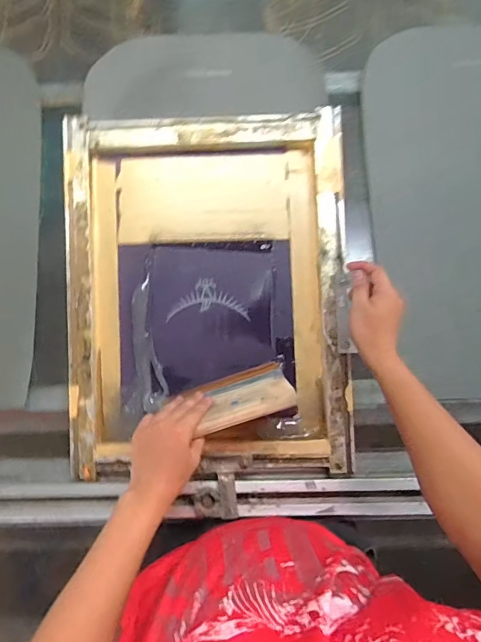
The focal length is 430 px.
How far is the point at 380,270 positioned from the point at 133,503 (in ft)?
1.424

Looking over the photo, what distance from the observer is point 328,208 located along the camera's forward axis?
0.672 m

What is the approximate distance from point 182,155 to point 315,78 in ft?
0.907

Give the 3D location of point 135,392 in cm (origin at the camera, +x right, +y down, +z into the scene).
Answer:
(-16.5, 11.2, 65.0)

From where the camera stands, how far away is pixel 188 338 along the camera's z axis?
667 millimetres

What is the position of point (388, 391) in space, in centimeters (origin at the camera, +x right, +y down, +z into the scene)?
(17.7, 8.7, 54.9)

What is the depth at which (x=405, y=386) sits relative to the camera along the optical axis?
53.7 cm

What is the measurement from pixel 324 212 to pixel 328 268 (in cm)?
8.5

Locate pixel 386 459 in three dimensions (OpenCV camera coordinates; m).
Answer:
(0.213, 0.208, 0.665)

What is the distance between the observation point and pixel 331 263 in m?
0.667

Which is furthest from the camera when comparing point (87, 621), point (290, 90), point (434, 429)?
point (290, 90)

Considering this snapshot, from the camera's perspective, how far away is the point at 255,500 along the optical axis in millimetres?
639

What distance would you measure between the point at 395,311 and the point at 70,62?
2.316 feet

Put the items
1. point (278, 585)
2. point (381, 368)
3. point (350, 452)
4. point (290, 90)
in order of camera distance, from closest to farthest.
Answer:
point (278, 585), point (381, 368), point (350, 452), point (290, 90)

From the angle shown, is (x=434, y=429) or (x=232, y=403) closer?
(x=434, y=429)

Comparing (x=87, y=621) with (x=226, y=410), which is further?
(x=226, y=410)

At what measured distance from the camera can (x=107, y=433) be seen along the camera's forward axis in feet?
2.072

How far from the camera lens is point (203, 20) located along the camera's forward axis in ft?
2.659

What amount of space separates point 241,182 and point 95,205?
0.231 meters

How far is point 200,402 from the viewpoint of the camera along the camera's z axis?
1.890 feet

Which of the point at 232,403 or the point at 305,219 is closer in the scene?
the point at 232,403

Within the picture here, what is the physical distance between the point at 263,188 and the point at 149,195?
0.581 feet

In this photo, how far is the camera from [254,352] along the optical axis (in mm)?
671
